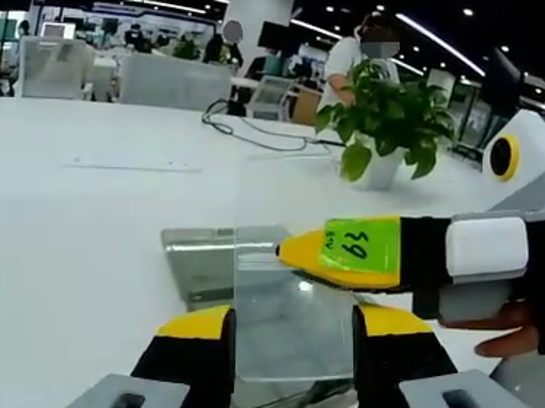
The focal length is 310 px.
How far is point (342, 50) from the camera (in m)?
1.71
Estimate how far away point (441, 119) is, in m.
0.68
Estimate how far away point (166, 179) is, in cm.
52.2
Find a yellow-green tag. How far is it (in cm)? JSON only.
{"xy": [362, 246], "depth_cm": 10.9}
